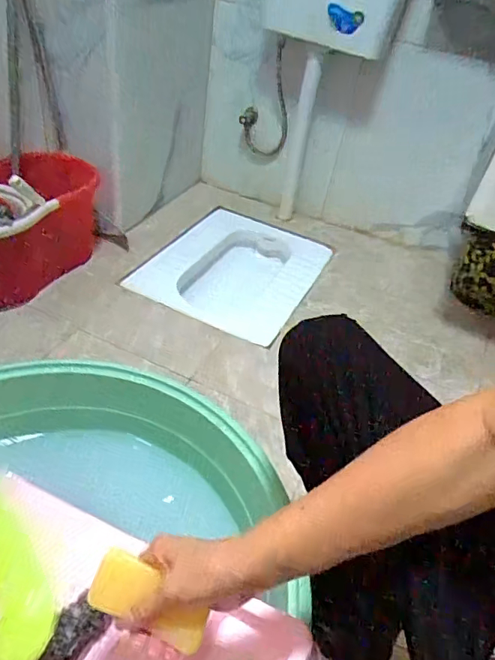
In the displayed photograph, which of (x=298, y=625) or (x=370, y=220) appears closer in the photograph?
(x=298, y=625)

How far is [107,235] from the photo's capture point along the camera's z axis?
55.32 inches

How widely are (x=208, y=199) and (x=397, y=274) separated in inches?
28.41

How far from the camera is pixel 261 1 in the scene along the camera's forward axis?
3.597 ft

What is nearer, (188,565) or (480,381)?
(188,565)

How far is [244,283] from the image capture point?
1.551m

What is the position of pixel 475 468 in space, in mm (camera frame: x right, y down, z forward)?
(170, 103, 360)

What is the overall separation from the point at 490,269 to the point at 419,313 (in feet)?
0.706

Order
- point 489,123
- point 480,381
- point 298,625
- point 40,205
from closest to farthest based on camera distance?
point 298,625 → point 40,205 → point 480,381 → point 489,123

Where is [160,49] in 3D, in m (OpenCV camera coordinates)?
(-0.238, -0.771, 1.323)

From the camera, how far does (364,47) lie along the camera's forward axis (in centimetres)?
136.0

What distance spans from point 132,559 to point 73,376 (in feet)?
1.352

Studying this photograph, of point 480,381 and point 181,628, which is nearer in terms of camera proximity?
point 181,628

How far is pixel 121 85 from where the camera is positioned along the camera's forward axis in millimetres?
1408

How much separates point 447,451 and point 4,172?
1130mm

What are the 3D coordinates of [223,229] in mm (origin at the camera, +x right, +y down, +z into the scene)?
(-79, -338, 1615)

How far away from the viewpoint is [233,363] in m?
1.199

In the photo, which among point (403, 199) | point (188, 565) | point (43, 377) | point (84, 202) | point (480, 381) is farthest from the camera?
point (403, 199)

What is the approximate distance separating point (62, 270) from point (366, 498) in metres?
1.060

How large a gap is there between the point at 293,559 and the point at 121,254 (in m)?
1.168

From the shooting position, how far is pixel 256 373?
3.896ft

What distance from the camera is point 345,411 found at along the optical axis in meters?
0.510

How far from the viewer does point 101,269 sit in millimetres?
1318
